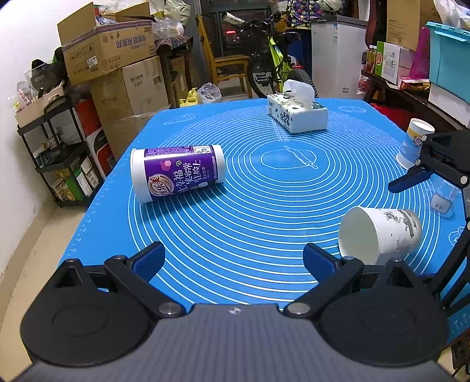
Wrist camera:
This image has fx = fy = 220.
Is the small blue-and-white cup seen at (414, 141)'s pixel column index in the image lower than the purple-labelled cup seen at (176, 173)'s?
no
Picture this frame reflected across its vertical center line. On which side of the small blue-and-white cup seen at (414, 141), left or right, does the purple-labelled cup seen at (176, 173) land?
right
